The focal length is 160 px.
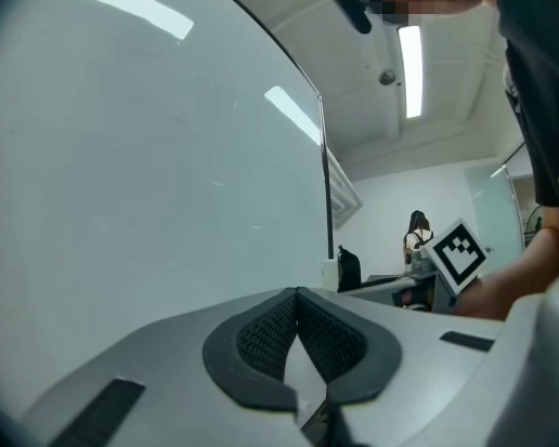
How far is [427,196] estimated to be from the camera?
2183 mm

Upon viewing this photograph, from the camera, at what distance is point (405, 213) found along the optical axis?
7.851 ft

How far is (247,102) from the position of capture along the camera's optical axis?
208 mm

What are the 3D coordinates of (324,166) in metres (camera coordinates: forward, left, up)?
(0.401, -0.116, 0.151)

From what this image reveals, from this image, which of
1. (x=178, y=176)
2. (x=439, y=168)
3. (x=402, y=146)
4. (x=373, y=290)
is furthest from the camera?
(x=402, y=146)

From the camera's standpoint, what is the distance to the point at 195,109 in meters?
0.15

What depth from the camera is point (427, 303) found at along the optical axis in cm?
13.3

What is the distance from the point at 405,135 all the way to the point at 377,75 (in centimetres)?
164.4

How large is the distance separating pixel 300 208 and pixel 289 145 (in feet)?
0.39

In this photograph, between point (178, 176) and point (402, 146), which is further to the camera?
point (402, 146)

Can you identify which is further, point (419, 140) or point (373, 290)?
point (419, 140)

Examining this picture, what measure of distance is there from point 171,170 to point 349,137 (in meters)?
3.68

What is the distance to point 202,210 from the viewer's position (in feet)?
0.50

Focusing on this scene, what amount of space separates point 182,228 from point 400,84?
3.22 meters

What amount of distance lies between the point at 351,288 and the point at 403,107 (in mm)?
3518

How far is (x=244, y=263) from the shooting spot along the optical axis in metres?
0.18

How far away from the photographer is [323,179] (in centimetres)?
38.5

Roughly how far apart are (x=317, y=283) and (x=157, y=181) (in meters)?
0.30

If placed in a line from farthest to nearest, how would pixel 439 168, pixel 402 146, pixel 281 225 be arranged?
pixel 402 146 → pixel 439 168 → pixel 281 225

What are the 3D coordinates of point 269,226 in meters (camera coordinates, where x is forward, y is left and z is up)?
(0.222, 0.014, -0.004)

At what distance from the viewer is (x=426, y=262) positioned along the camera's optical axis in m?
0.15

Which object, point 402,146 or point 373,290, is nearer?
point 373,290

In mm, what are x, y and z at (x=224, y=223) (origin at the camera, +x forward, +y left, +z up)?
(171, 58, 0)
